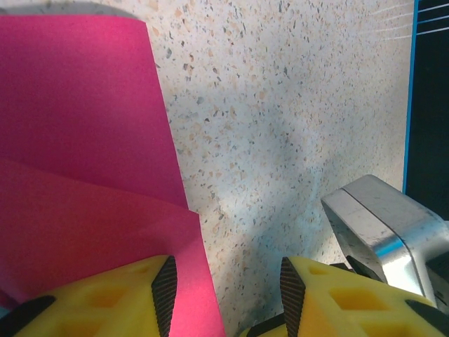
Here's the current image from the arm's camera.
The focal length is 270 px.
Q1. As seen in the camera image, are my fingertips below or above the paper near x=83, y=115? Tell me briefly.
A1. The fingertips appear below the paper near x=83, y=115 in the camera image.

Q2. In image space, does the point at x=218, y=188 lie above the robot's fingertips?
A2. Yes.

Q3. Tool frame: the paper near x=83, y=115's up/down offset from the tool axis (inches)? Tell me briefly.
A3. A correction of 2.1 inches up.

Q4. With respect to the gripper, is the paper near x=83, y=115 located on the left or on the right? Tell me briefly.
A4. Left, that's it.

